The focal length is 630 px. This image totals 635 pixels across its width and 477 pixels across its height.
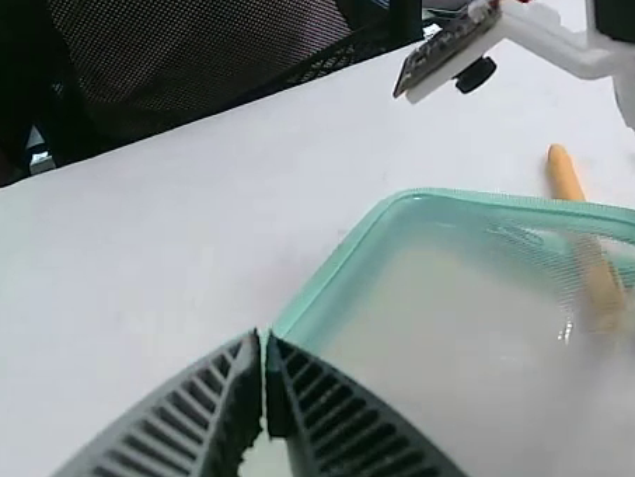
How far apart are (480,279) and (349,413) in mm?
217

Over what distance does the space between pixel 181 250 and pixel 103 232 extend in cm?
6.6

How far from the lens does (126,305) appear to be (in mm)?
333

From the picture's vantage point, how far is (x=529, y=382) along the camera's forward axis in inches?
10.39

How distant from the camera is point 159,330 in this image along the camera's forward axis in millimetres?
312

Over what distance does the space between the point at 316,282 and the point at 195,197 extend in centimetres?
11.8

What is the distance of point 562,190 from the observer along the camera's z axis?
0.336m

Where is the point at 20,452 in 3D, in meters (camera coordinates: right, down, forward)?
(-0.131, 0.094, 0.279)

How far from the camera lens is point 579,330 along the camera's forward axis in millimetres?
276

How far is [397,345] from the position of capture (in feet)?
0.961

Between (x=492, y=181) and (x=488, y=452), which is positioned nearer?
(x=488, y=452)

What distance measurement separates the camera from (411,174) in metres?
0.367

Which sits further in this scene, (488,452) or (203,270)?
(203,270)

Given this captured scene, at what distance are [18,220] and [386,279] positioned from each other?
263 mm

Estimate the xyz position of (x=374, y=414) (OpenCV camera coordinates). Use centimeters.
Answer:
(0.9, 2.9, 10.5)

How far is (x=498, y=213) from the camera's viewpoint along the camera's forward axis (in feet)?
1.071

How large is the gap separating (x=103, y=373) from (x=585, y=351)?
0.216m

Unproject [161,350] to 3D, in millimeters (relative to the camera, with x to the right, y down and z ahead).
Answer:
(-75, 53, 303)

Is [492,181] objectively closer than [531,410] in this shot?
No

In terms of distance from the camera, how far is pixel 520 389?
26.2 cm

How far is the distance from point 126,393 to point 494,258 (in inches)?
7.37
